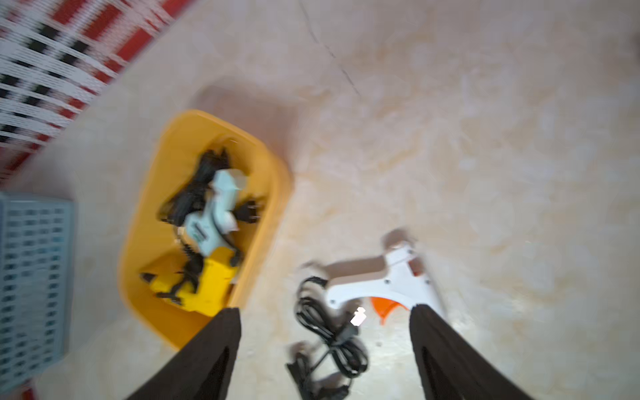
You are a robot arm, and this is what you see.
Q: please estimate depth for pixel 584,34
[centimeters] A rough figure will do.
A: 21
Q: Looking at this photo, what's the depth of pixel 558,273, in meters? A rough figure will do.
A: 0.21
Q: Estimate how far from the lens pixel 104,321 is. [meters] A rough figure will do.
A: 0.38
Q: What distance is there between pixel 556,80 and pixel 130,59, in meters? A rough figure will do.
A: 0.61
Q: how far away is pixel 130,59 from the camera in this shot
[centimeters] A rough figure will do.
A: 40
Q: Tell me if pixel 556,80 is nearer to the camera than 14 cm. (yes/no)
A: No.
